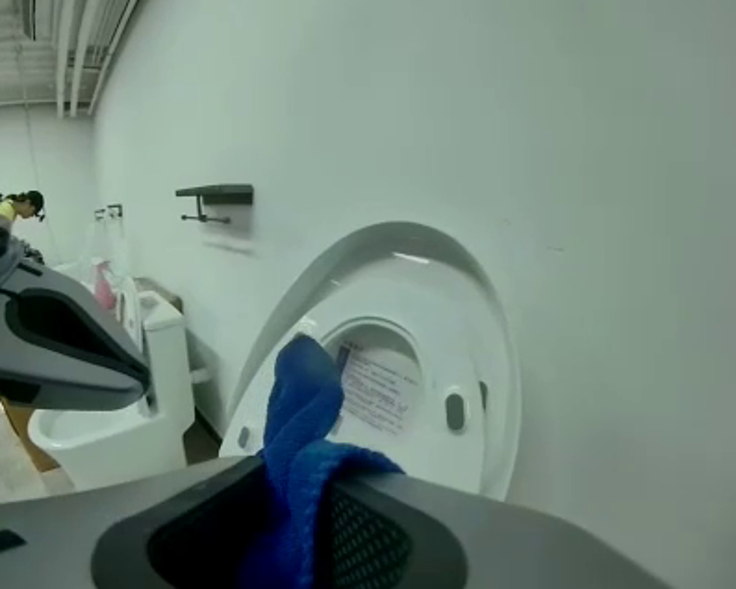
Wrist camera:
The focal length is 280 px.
> Which is closer to where the photo was taken from, the blue cloth at (301, 488) or the spot at pixel (507, 132)?
a: the blue cloth at (301, 488)
b: the spot at pixel (507, 132)
a
> Which is closer to where the photo was taken from, the spot at pixel (547, 376) or the spot at pixel (279, 184)?
a: the spot at pixel (279, 184)
b: the spot at pixel (547, 376)
b
> Which is closer to where the photo was taken from, the spot at pixel (204, 78) or the spot at pixel (130, 167)?
a: the spot at pixel (204, 78)
b: the spot at pixel (130, 167)
a
> For this image, determine the depth of the spot at pixel (336, 152).
a: 7.3 in
b: 19.7 in
c: 12.0 in
b
> Quick one: depth of the spot at pixel (375, 126)?
a: 27.9 in
b: 17.8 in
c: 43.9 in
d: 11.3 in
b
> Using depth, how far is the blue cloth at (301, 488) from the spot at pixel (375, 126)?
a: 10.0 in
b: 20.1 in
b
